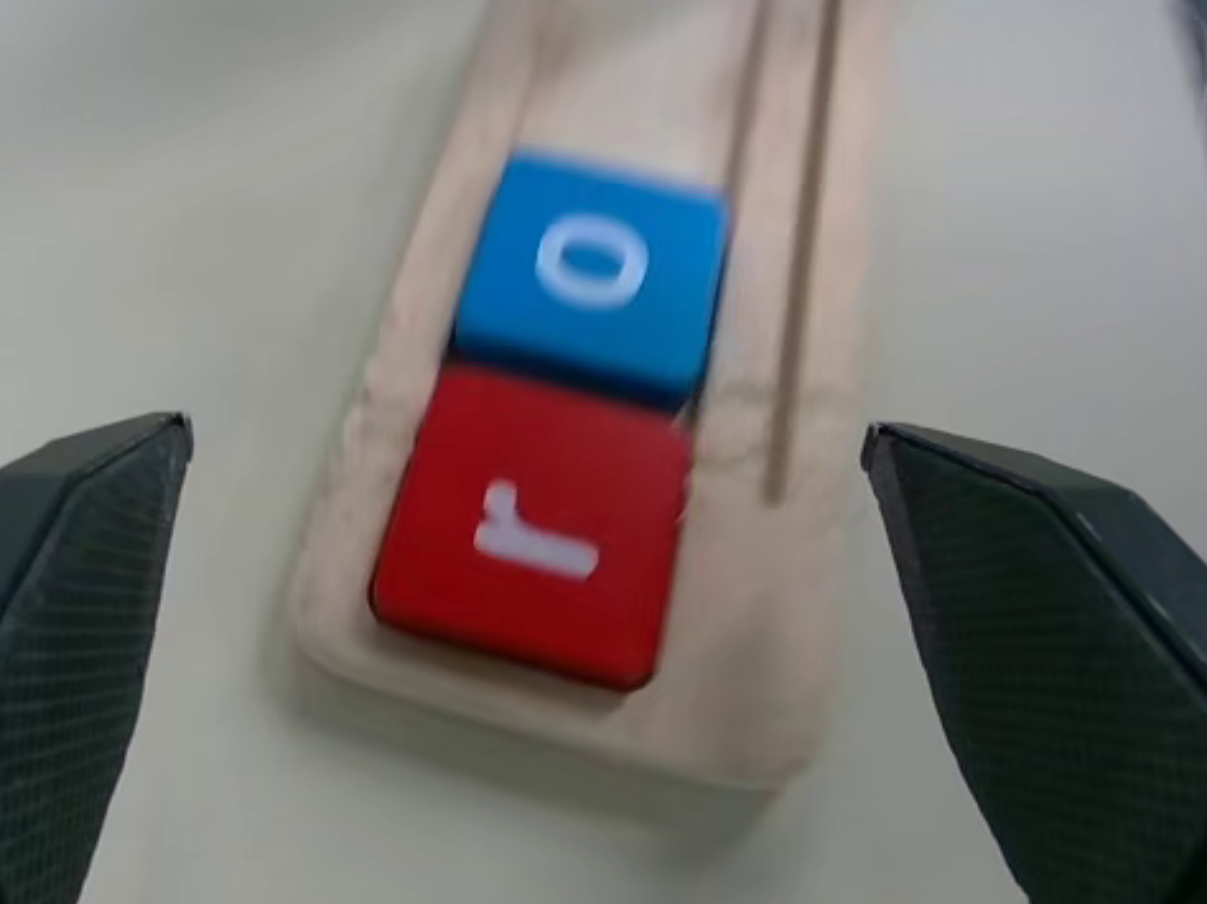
Operator: How broad is the blue tile at (594, 273) in inches? Answer in JSON.
Robot: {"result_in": 1.1}
Operator: How far from the camera would you say the blue tile at (594, 273) is in inches? Answer in JSON.
Robot: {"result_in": 4.7}
